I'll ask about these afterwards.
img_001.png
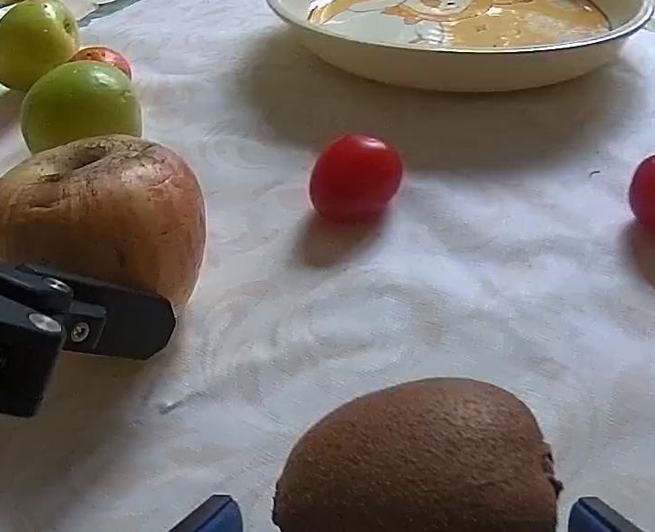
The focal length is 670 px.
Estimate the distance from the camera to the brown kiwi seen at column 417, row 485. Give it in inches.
5.0

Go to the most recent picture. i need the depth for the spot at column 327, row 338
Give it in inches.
8.0

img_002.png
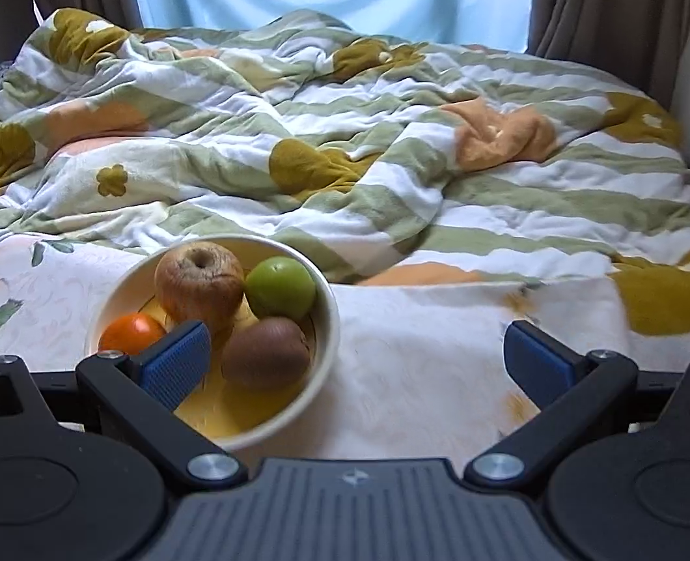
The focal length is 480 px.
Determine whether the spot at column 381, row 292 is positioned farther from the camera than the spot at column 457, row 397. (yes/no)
Yes.

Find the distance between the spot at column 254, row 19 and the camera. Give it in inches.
54.9

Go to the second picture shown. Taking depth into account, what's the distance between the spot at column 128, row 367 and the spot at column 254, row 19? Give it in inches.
62.0

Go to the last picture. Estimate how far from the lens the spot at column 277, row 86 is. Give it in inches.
39.2

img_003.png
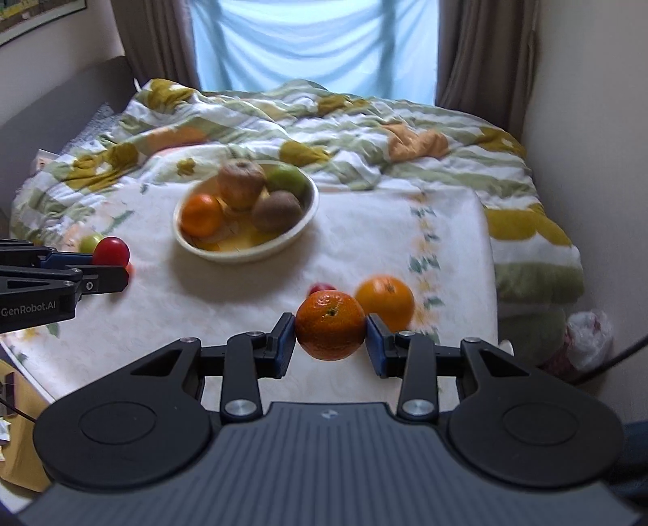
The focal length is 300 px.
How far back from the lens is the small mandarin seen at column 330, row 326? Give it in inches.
4.9

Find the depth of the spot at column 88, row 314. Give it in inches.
11.5

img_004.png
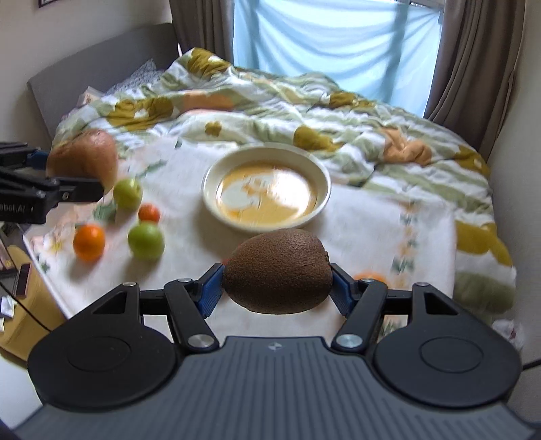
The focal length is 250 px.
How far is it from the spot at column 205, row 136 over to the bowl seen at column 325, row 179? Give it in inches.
23.5

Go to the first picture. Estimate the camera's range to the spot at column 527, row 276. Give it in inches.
8.3

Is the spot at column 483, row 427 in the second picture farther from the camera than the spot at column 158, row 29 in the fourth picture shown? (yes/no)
No.

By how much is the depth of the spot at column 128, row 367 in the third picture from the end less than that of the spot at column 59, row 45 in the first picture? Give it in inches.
9.4

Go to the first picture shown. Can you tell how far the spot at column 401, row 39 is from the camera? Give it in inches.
12.8

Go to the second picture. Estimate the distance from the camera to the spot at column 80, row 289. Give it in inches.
16.3

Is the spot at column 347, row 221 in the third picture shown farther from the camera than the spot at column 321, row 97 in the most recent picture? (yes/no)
No.

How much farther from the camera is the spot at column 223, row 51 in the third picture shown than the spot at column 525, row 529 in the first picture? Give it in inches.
48.3

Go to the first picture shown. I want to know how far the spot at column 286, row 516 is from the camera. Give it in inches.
5.5

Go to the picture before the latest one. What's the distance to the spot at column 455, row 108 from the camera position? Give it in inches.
47.9

